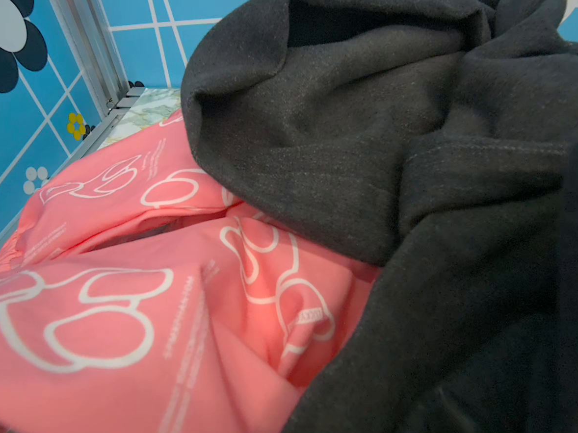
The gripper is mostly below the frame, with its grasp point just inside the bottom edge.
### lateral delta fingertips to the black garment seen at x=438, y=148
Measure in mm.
Right: 69 millimeters.

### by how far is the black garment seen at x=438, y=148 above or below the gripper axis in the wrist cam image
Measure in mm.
Up: 52 millimeters.

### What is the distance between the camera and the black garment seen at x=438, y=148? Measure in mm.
About 129 millimeters.

